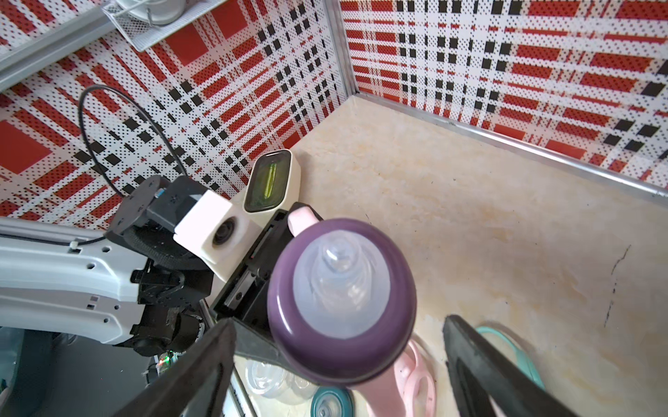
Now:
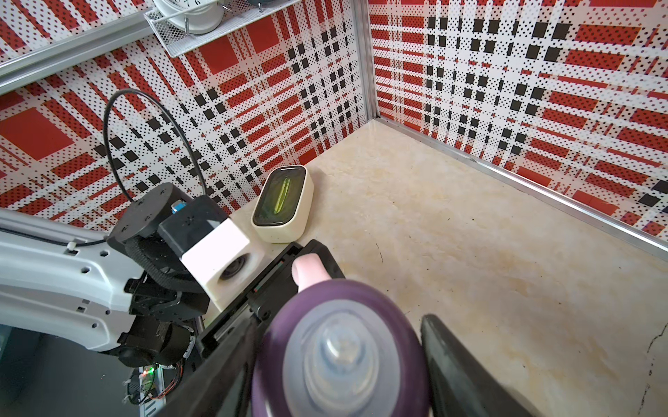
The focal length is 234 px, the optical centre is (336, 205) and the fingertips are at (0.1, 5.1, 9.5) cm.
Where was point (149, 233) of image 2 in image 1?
[144, 222]
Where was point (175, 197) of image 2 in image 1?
[162, 186]
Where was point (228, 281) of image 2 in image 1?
[222, 246]
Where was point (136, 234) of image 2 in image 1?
[132, 224]
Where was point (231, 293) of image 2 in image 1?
[230, 261]
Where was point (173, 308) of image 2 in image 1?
[179, 293]
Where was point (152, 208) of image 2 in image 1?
[143, 199]
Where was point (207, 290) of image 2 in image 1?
[203, 255]
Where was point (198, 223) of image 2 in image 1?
[182, 200]
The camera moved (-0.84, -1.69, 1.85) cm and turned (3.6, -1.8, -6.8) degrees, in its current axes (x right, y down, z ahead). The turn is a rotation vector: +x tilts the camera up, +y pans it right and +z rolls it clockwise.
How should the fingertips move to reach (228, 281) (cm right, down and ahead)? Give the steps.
Match in image 1: (222, 246)
Lens distortion: small
With the camera's turn undone = (222, 246) rotated by (-3.6, 1.8, 6.8) degrees = (225, 247)
Parallax in y = 247 - 281 = -34 px
Pixels from centre = 247 - 205 = 42 px
Depth = (focal length * move down - pixels from centre * move ahead) / parallax = (234 * (-1.69) - 42 * 1.85) / (-34) = (-395.46 - 77.7) / (-34) = -473.16 / (-34) = 13.9 cm
Right of the camera ~ -6.4 cm
Down from the camera ~ 4.3 cm
Offset = (right, down, depth) - fingertips = (-6.4, 4.3, 13.9) - (0.1, 5.1, 9.5) = (-6.5, -0.8, 4.4) cm
Between the fingers? no
